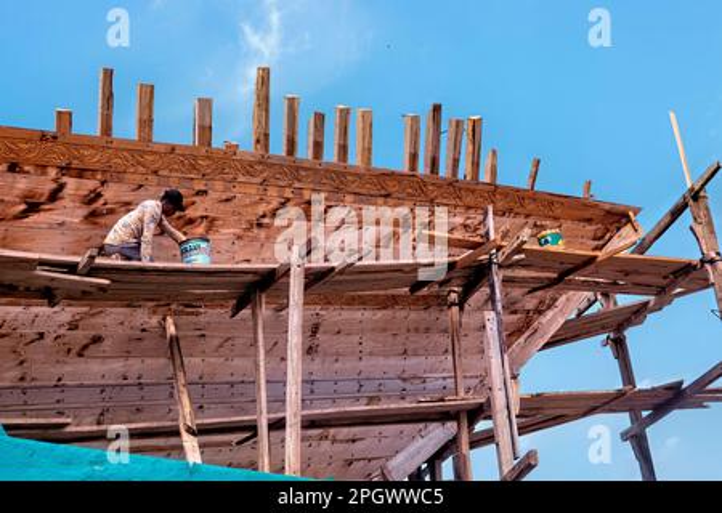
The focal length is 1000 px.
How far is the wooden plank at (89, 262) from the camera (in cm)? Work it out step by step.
Opposite edges: (97, 246), (79, 274)
Real span: about 26.8 cm
Apparent span = sqrt((97 - 79)^2 + (274 - 246)^2) = 33 px
Distance = focal length * real span / apparent span = 1000 * 26.8 / 33 = 812.1 cm
